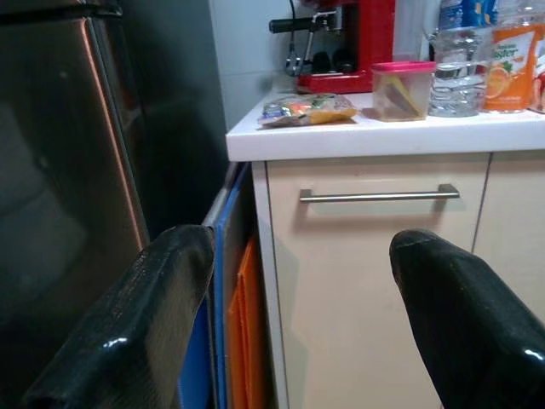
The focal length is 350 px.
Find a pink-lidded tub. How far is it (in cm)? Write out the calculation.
Position in the image: (403, 89)
Opposite edges: (372, 85), (429, 95)
Span in pixels = √((429 − 372)² + (95 − 85)²) = 58 px
Real span ≈ 7.2 cm
Distance = focal length × real span ÷ span in pixels = 350 × 7.2 ÷ 58 = 43.4 cm
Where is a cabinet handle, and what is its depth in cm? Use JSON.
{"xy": [379, 196], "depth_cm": 46.0}
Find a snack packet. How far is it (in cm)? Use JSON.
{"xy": [306, 109], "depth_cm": 44.3}
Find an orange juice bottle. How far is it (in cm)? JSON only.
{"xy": [511, 60], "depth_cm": 41.2}
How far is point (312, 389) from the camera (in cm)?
66.0
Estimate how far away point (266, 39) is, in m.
0.865
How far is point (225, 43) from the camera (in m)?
0.863
